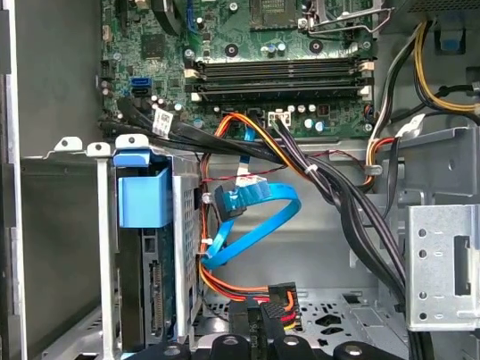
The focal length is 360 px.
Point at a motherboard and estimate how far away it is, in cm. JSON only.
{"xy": [207, 41], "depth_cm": 31.9}
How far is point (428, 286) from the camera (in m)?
0.168
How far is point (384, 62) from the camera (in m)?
0.316
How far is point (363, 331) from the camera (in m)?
0.258
